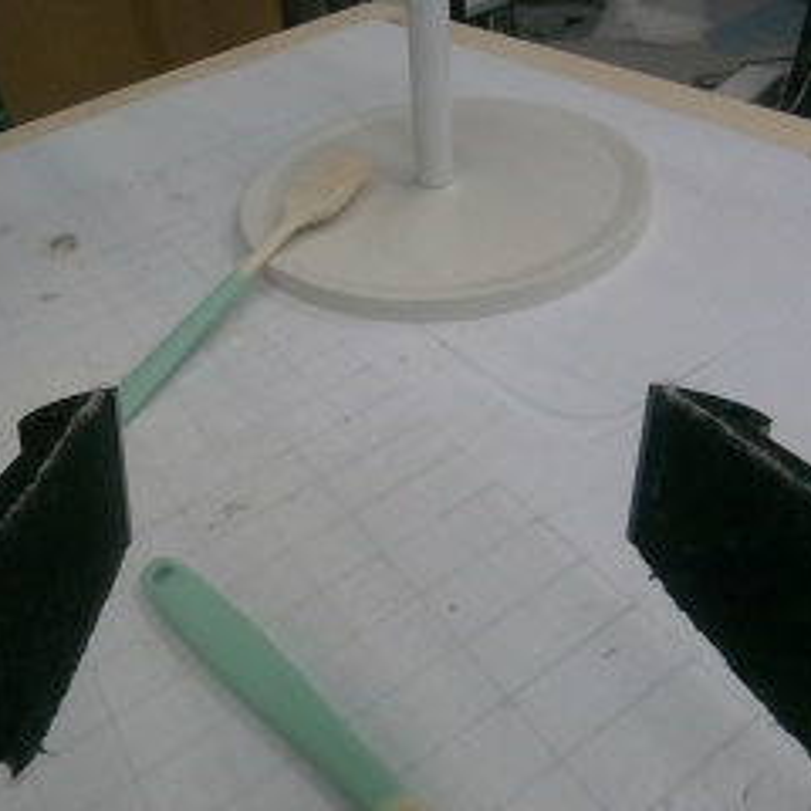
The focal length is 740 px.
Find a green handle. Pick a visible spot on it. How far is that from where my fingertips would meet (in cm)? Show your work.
Where the fingertips would meet: at (362, 447), depth ≈ 11.2 cm
Green handle: at (231, 647), depth ≈ 21.6 cm
Forward = object depth - fingertip depth = 21.6 - 11.2 = 10.4 cm
Right of the fingertips ≈ -3.0 cm
Down from the fingertips ≈ 6.5 cm
Total distance = √(forward² + right² + down²) = √(10.4² + (-3.0)² + 6.5²) = 12.6 cm
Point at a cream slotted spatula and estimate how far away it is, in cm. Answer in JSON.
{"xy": [322, 190], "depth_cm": 36.7}
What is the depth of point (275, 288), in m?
0.354
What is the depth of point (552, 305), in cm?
31.2
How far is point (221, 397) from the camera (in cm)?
30.3
